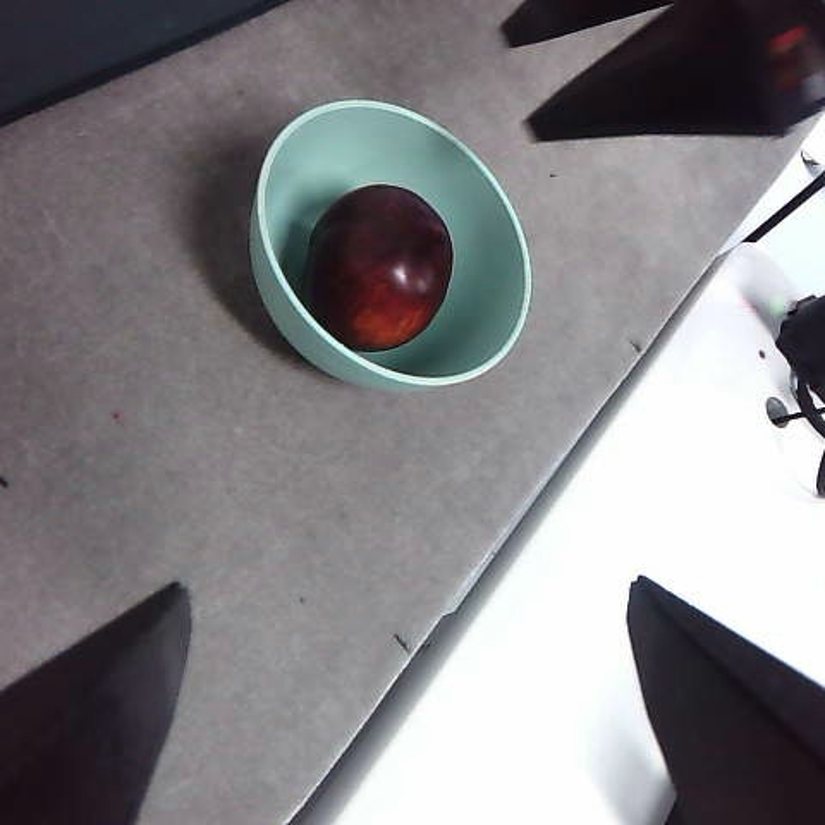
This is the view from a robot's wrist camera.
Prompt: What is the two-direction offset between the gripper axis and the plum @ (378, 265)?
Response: left by 1.3 cm; up by 2.0 cm

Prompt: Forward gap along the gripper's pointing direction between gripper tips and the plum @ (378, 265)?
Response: around 19.1 cm

